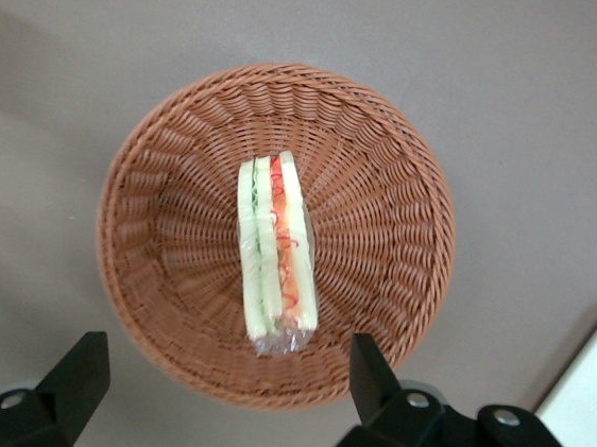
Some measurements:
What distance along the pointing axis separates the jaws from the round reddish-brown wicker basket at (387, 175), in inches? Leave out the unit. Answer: 8.1
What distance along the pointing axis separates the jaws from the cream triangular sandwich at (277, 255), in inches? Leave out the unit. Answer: 5.1
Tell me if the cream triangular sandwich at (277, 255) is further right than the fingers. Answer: yes
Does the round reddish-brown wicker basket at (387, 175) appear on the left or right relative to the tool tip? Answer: right
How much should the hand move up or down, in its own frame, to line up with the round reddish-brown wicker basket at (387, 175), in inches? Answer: up 1.8
